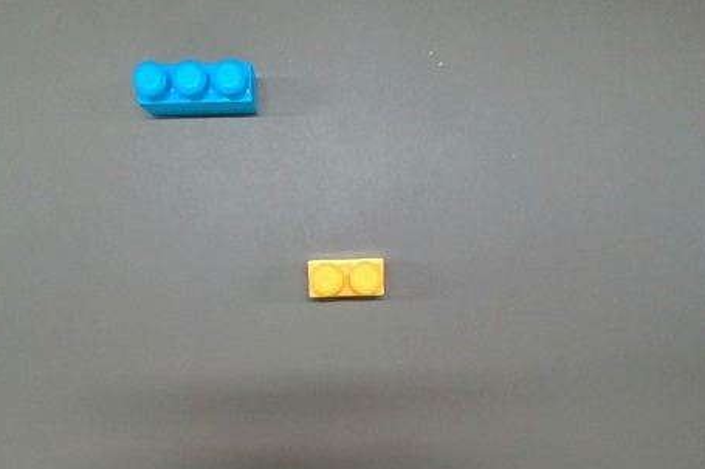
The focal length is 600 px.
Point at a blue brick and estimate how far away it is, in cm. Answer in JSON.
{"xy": [188, 89], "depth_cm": 47.8}
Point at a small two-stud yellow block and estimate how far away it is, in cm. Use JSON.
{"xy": [350, 277], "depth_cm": 49.6}
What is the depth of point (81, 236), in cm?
53.7
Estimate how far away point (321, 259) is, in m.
0.533
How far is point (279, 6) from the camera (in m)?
0.513
